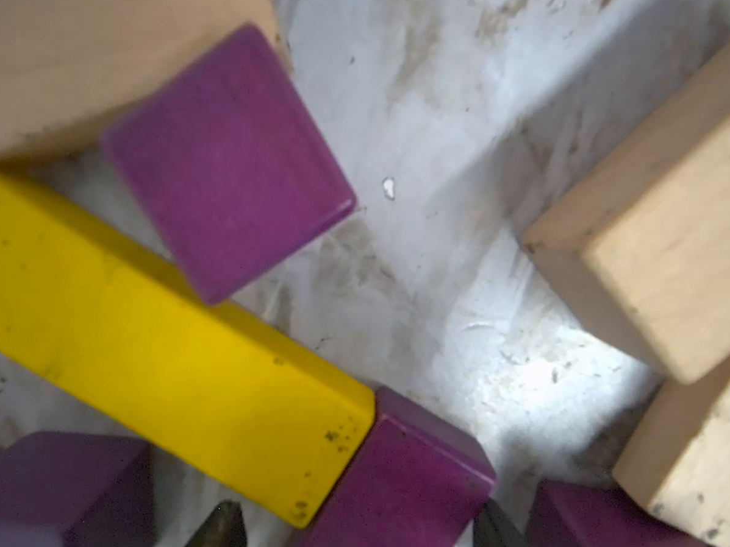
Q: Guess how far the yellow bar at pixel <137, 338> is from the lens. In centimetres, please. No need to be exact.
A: 8
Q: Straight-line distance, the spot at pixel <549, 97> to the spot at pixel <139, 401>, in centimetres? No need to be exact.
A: 10
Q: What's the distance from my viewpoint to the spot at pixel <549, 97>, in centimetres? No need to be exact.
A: 9
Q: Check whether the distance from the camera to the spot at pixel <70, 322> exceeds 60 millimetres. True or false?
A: true
